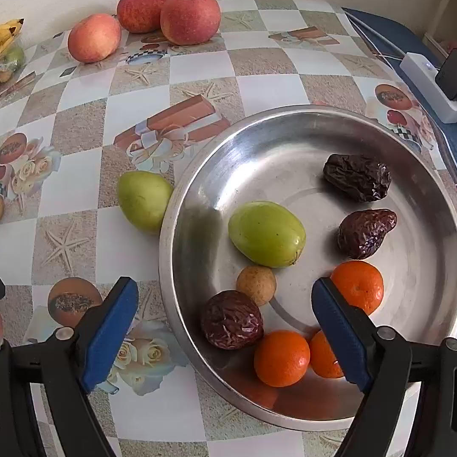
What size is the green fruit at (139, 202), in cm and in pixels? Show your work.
Actual size: about 3.6 cm
Opposite edges: (132, 224), (149, 172)
Size in pixels = sqrt((149 - 132)^2 + (224 - 172)^2) = 55 px
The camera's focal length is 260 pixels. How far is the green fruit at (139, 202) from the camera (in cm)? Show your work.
Depth = focal length * actual size / size in pixels = 260 * 3.6 / 55 = 17.0 cm
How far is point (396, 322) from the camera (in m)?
0.153
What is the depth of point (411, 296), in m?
0.159
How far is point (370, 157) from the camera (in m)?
0.175
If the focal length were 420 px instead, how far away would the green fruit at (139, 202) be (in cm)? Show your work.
Depth = focal length * actual size / size in pixels = 420 * 3.6 / 55 = 27.5 cm
